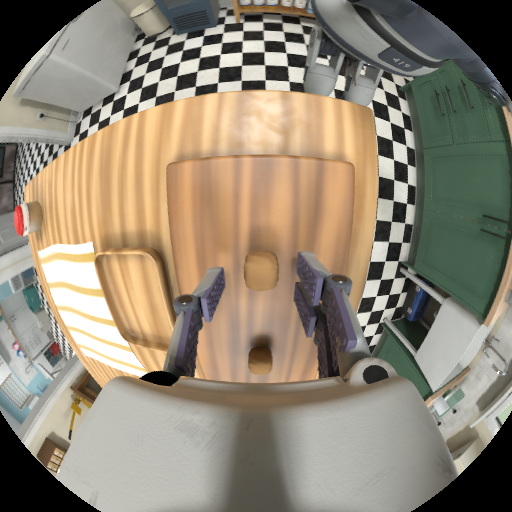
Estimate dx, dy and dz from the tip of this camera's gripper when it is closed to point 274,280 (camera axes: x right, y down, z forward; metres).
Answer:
(0.012, -0.003, 0.013)

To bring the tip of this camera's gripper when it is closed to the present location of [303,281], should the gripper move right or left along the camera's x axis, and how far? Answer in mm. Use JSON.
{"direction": "right", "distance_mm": 29}

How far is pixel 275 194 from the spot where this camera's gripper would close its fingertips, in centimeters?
7.9

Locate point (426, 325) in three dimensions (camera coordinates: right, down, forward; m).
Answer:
(1.581, 0.644, 1.046)

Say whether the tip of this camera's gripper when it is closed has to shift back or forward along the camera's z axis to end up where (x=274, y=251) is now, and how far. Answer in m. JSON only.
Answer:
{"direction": "forward", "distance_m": 0.035}

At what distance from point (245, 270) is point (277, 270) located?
0.03 m

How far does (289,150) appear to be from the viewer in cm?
14.8

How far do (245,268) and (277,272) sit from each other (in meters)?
0.03

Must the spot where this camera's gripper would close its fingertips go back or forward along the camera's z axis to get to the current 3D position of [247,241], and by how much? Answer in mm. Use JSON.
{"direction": "forward", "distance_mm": 32}

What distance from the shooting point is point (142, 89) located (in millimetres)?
732

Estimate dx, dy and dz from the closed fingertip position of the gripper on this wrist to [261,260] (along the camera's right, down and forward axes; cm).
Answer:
(0.1, -1.9, 1.0)

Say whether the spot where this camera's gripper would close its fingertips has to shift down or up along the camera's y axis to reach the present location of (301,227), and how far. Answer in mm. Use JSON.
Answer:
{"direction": "up", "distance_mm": 48}

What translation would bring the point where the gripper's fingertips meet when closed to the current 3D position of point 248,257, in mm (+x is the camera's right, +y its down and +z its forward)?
(-9, -22, 15)

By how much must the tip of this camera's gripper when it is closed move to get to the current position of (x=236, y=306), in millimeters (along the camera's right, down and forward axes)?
(-23, 30, 55)

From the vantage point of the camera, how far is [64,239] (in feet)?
0.59

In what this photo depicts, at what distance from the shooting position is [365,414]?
2.1 centimetres

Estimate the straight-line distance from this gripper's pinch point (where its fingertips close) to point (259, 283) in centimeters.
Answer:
1.2

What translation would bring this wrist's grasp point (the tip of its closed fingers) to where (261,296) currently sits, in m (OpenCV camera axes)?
(0.002, 0.018, 0.050)

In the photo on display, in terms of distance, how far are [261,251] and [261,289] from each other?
1.24 inches

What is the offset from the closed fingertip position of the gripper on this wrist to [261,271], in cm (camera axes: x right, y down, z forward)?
(0.1, -1.1, 0.9)
